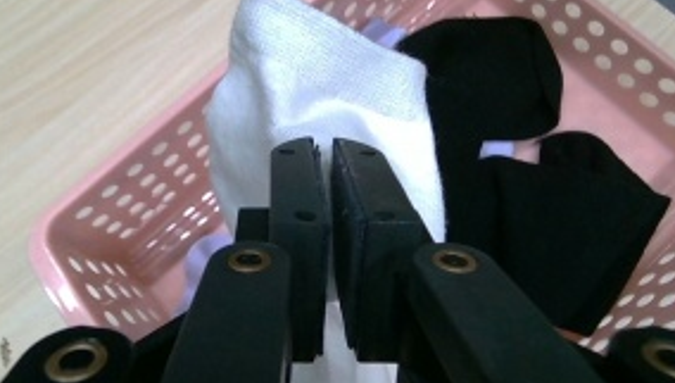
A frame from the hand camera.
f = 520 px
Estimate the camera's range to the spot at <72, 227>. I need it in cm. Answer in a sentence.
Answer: From the lens, the spot at <72, 227> is about 22.6 centimeters away.
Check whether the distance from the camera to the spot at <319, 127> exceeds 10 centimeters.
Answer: Yes.
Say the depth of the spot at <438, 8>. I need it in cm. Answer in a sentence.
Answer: The camera sees the spot at <438, 8> at a depth of 32.5 centimeters.
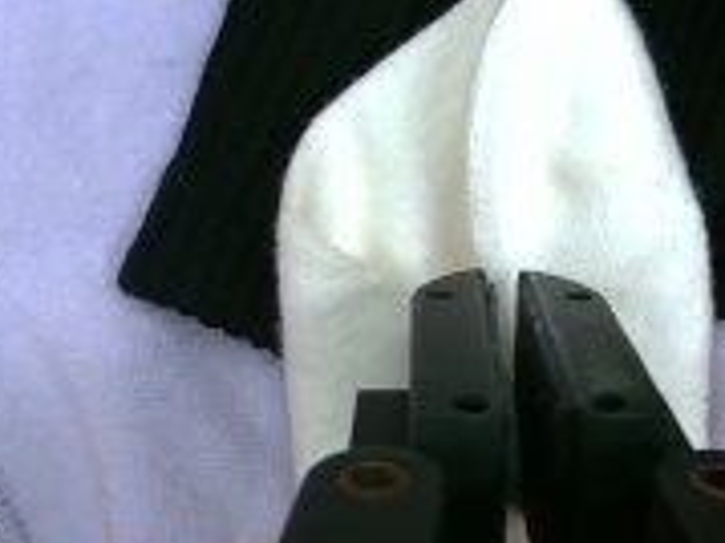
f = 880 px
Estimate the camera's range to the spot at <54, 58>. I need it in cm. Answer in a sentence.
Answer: From the lens, the spot at <54, 58> is about 12.6 centimeters away.
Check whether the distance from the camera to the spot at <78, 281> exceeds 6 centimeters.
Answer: Yes.
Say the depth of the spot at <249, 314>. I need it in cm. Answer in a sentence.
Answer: The camera sees the spot at <249, 314> at a depth of 12.0 centimeters.
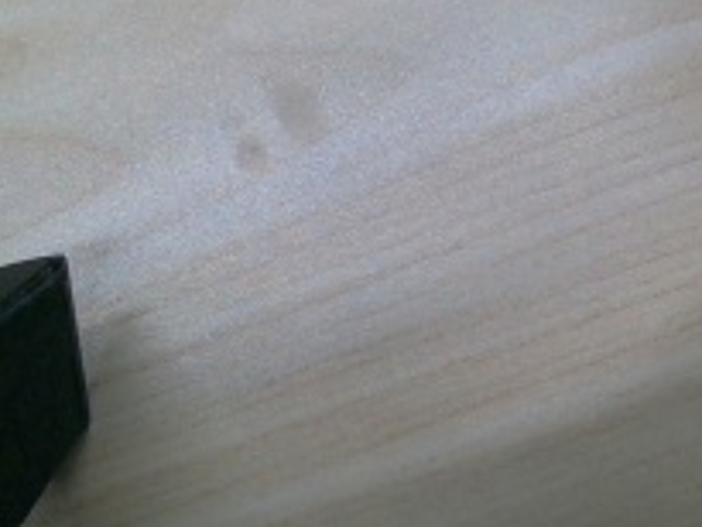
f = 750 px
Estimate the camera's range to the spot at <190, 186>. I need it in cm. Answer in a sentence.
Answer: From the lens, the spot at <190, 186> is about 10.5 centimeters away.
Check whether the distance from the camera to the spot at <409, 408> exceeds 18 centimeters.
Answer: No.
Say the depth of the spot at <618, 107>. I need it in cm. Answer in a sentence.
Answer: The camera sees the spot at <618, 107> at a depth of 10.5 centimeters.
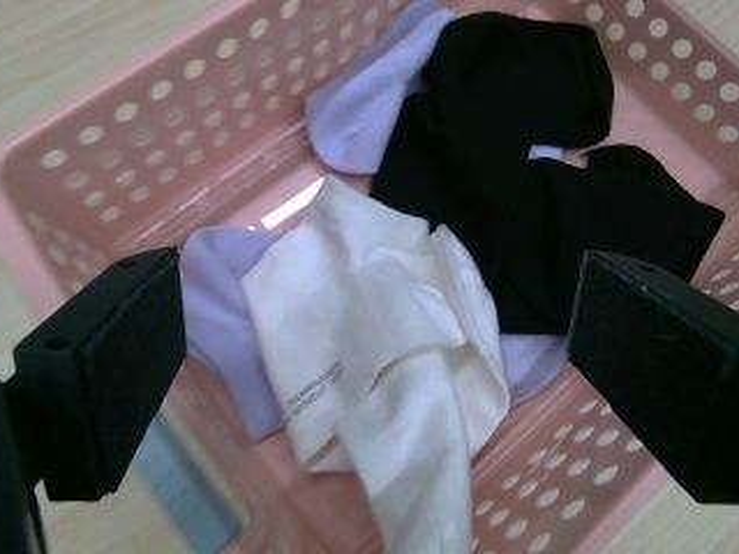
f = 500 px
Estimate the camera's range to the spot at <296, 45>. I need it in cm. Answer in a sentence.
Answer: From the lens, the spot at <296, 45> is about 21.7 centimeters away.
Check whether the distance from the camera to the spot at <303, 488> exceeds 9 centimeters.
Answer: Yes.
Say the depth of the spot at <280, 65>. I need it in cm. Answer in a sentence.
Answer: The camera sees the spot at <280, 65> at a depth of 22.0 centimeters.
